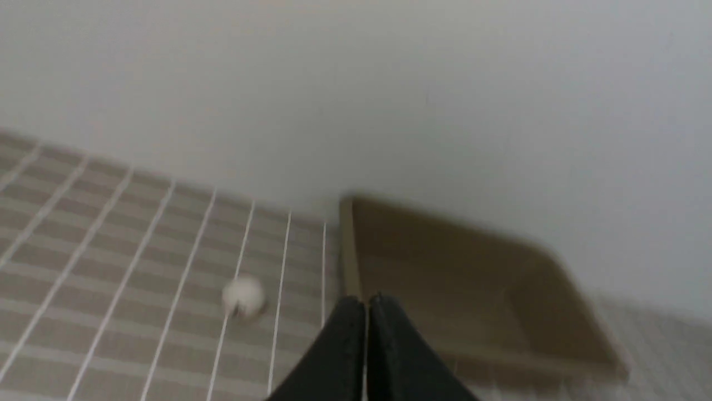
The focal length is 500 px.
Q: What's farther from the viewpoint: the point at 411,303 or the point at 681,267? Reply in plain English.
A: Of the point at 411,303 and the point at 681,267, the camera is farther from the point at 681,267.
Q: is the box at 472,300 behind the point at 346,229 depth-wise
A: yes
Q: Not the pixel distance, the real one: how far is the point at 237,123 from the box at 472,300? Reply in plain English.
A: A string stretched from the point at 237,123 to the box at 472,300 would measure 363 mm.
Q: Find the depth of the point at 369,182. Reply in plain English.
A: The distance from the camera to the point at 369,182 is 611 mm.
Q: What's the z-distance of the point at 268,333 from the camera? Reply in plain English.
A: The point at 268,333 sits 476 mm from the camera.
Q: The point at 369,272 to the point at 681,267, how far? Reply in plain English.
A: The 3D distance between the point at 369,272 and the point at 681,267 comes to 484 mm.
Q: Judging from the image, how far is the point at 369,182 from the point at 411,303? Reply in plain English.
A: The point at 411,303 lies at a distance from the point at 369,182 of about 153 mm.
